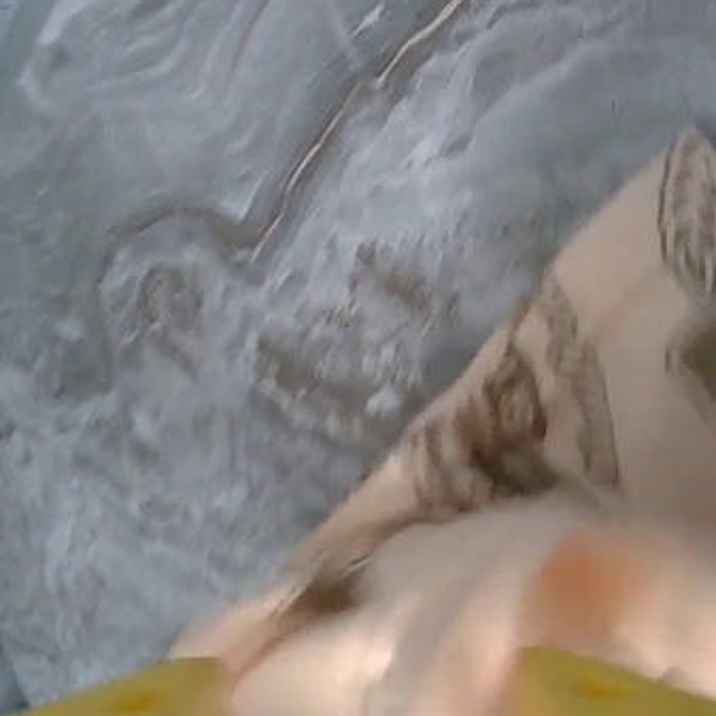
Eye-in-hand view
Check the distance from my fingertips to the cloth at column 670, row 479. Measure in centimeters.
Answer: It's 13.4 cm.
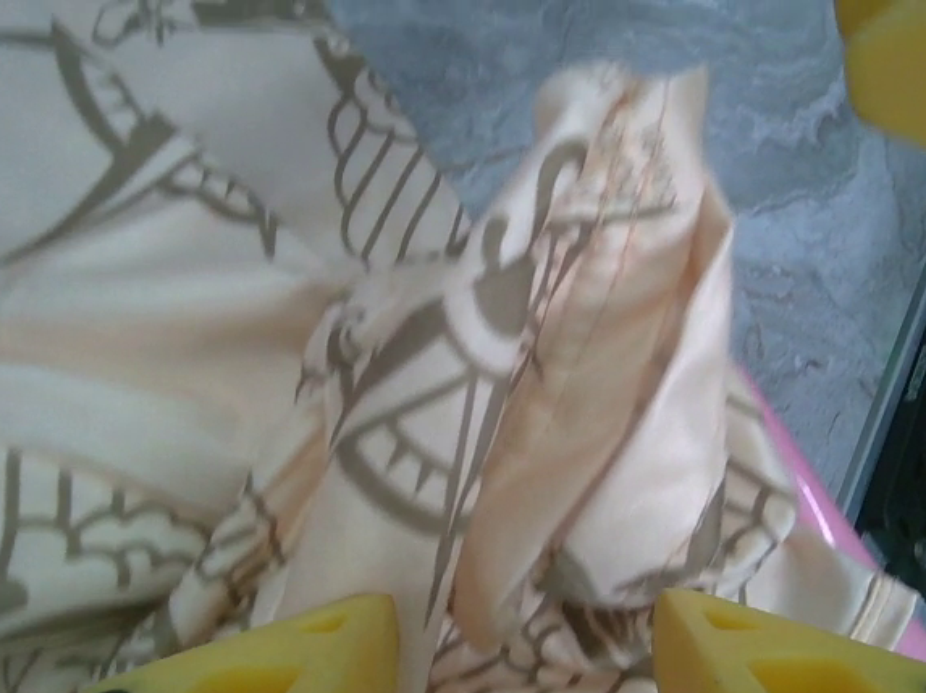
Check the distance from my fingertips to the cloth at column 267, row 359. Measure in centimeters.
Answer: It's 6.7 cm.
